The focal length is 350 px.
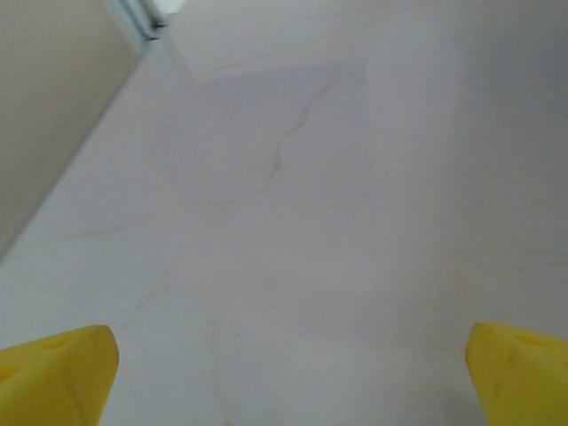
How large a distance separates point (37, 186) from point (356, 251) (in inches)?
12.78

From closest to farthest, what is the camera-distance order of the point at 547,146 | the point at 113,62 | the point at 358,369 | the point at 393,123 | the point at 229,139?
the point at 358,369
the point at 547,146
the point at 393,123
the point at 229,139
the point at 113,62

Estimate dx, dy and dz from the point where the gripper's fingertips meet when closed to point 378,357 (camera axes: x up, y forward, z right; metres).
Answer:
(-0.021, 0.042, 0.035)

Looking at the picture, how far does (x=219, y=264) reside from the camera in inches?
7.15

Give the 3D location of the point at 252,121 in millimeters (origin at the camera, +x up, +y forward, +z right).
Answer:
(64, 243, -22)

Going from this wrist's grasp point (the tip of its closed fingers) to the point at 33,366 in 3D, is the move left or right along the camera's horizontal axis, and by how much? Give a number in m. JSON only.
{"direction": "left", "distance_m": 0.052}

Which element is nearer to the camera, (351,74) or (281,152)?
(281,152)

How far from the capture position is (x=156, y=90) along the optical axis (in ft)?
1.01

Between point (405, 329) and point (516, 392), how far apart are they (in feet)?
0.21

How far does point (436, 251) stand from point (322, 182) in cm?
7.0

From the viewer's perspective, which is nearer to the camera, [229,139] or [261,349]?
[261,349]

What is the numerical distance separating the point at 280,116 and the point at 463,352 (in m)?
0.17

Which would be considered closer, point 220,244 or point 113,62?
point 220,244

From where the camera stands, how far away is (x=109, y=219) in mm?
227

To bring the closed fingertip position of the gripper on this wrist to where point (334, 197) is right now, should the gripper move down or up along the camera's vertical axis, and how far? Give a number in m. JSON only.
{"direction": "up", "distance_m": 0.043}

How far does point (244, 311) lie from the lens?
0.16m

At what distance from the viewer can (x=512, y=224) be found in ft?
0.49

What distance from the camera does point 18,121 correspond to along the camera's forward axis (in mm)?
320

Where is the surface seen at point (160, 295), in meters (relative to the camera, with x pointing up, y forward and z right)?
(-0.043, 0.181, -0.065)

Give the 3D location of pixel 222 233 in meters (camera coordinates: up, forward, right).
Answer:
(-0.012, 0.193, -0.034)

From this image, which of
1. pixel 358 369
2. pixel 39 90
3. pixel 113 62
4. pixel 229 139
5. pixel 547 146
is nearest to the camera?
pixel 358 369

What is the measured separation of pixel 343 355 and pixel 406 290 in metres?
0.04

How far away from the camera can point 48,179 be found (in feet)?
1.13

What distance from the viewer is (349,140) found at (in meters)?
0.21

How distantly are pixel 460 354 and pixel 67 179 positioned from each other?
0.28 metres

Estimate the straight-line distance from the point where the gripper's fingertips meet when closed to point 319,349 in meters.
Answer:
0.06

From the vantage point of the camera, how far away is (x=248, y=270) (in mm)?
175
